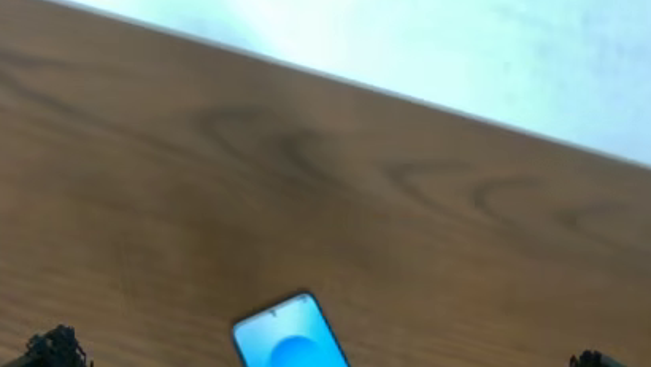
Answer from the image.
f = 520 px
### Depth of pixel (532,10) from the viewer? Measure in centimeters.
47.7 cm

### Give me the range from the camera to pixel (18,88). Measure in centimeters.
46.3 cm

### So how far is pixel (348,364) from pixel (134,121)? Measure in centimeters.
29.0 cm

### Is pixel (134,121) less than 75 cm out from the lens?
yes

### How far does the camera sit from pixel (348,364)? Measure in centimeters.
41.5 cm

### Distance of pixel (377,261) from the lens? Measure in centimeters.
47.7 cm

